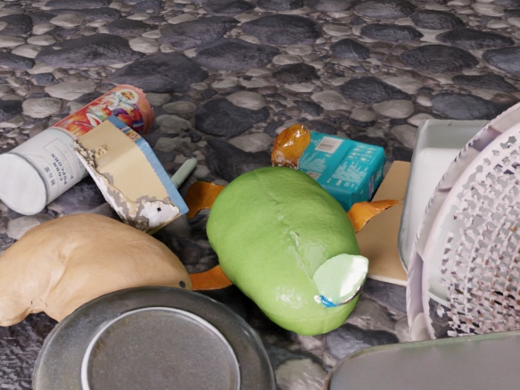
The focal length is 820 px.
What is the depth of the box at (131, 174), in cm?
81.7
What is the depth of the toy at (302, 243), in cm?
75.3
